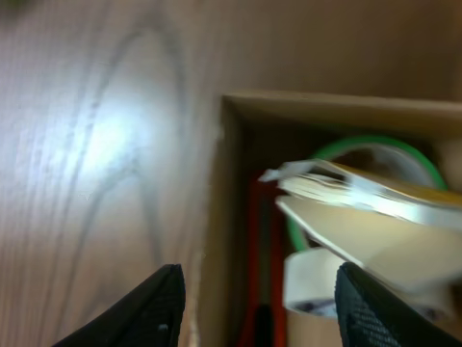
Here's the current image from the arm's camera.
One statement says the green tape roll located at 346,145 is right of the image centre; another says it is left. Which should be accepted, the second or the first?
the first
What sign is the green tape roll located at 346,145's horizontal offset from centre if rightward counts as positive, negative or positive?
positive
